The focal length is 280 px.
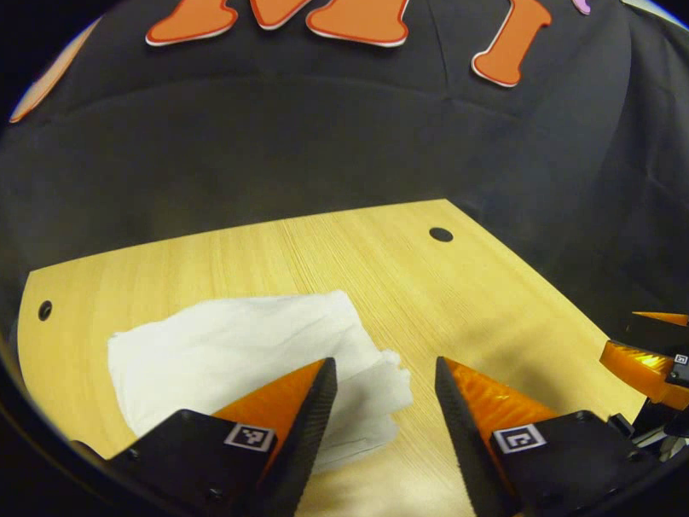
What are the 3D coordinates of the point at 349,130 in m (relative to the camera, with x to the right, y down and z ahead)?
(0.001, -0.214, 0.365)

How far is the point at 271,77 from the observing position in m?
0.26

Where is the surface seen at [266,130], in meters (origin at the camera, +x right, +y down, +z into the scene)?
(-0.109, -0.189, 0.314)

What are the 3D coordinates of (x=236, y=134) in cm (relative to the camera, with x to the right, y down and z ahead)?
(-14.5, -17.7, 30.0)

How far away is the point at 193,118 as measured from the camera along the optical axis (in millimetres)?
254

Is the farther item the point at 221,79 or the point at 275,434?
the point at 221,79

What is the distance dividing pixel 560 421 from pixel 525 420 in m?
0.01

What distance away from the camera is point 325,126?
345mm

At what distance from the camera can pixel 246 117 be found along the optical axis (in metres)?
0.29

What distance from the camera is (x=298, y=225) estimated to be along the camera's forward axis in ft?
1.71

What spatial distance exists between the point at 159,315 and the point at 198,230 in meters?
0.16

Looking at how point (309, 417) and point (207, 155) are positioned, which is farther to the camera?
point (207, 155)

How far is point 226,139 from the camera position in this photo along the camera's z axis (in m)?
0.30

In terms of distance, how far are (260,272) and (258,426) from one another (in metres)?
0.37

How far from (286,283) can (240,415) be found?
1.143ft

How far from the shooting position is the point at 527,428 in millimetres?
57

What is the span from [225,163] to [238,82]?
12.5 centimetres

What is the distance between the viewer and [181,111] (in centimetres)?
23.9

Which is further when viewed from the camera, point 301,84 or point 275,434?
point 301,84

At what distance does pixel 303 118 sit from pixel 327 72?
0.262 feet

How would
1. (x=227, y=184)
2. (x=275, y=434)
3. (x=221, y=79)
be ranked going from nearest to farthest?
(x=275, y=434), (x=221, y=79), (x=227, y=184)

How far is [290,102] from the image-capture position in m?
0.30

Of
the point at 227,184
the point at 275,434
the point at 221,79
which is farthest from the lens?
the point at 227,184
